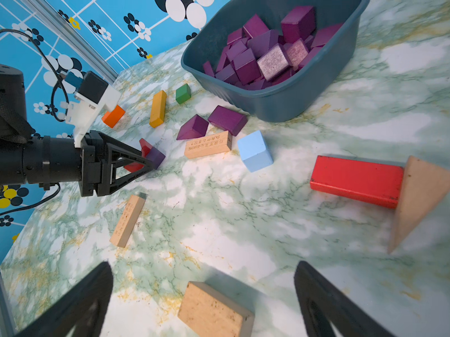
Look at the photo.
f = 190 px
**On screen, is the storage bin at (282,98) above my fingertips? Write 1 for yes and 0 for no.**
1.

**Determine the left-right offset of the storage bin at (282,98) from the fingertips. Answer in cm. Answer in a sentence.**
Lining my fingers up with the storage bin at (282,98) takes a sideways move of 8.7 cm to the right.

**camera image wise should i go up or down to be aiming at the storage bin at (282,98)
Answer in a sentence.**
In this camera frame, the fingers aim at the storage bin at (282,98) once they move up.

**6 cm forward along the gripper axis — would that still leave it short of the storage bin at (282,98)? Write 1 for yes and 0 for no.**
1

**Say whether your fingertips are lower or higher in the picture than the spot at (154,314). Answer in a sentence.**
The fingertips are higher in the picture.

